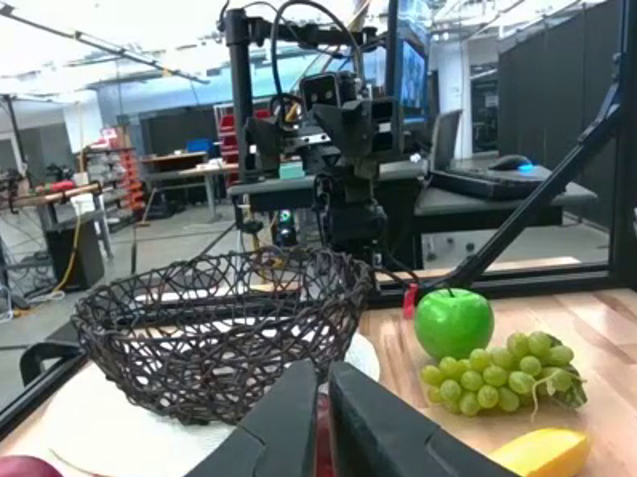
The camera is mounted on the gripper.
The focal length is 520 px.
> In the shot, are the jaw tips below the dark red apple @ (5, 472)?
No.
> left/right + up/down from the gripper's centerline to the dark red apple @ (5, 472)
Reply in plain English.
You'd go 17.3 cm left and 15.3 cm down.
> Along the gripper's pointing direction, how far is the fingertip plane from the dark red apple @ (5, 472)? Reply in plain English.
Something like 15.7 cm.
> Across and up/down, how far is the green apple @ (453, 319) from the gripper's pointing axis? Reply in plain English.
In the gripper's own frame, pointing the fingers straight at the green apple @ (453, 319) calls for a shift of 13.7 cm right and 11.2 cm down.
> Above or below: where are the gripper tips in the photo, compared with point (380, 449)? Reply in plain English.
In the photo, the gripper tips are above point (380, 449).
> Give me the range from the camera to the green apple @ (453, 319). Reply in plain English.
The green apple @ (453, 319) sits about 42.9 cm away.
